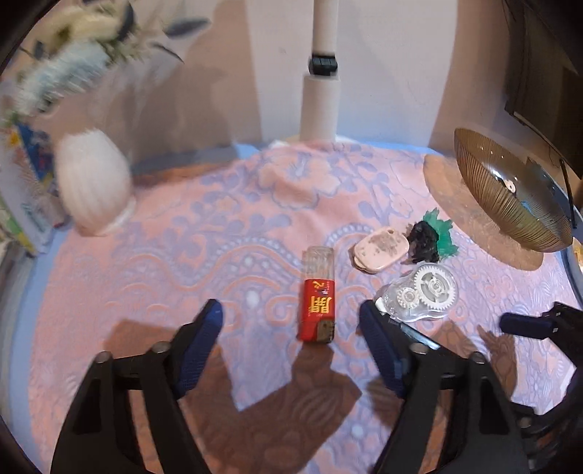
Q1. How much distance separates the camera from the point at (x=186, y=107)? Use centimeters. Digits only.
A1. 27.2

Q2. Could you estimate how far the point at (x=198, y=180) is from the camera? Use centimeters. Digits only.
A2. 23.8

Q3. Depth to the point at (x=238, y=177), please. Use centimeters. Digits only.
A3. 23.9

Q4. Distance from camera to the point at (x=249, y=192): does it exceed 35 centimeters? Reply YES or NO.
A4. NO

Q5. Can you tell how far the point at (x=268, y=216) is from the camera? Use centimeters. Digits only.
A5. 21.0

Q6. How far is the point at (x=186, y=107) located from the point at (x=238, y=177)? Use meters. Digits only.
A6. 0.173

